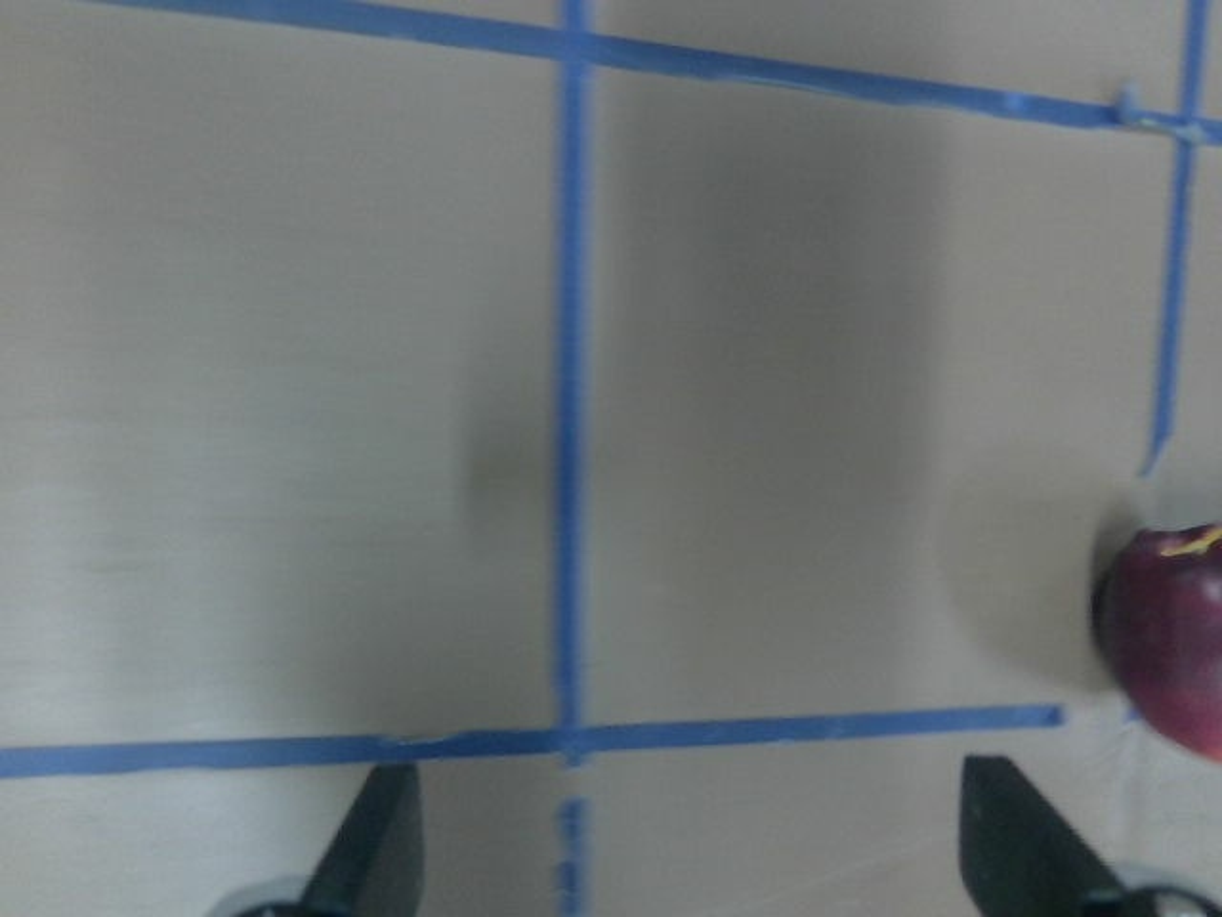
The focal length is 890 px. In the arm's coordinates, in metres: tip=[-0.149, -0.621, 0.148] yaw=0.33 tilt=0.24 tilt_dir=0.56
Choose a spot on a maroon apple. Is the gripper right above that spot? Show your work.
Maroon apple: at (1159, 593)
Spot straight below the gripper: (553, 600)
Error right in the picture ≈ 0.224 m
Error up in the picture ≈ -0.005 m
Picture right, in the arm's axes = (cos(yaw), sin(yaw)) = (cos(0.33), sin(0.33)) = (0.946, 0.324)
Picture up, in the arm's axes = (-sin(yaw), cos(yaw)) = (-0.324, 0.946)
Move = error right * picture right + error up * picture up = 0.224 * (0.946, 0.324) + (-0.005) * (-0.324, 0.946) = (0.214, 0.068) m
Goal = tip + move = (-0.149, -0.621) + (0.214, 0.068) = (0.065, -0.553) m
Distance to move = sqrt(0.214^2 + 0.068^2) = 0.225 m
Lined up (within 0.02 m)? 0.225 >= 0.02, so no
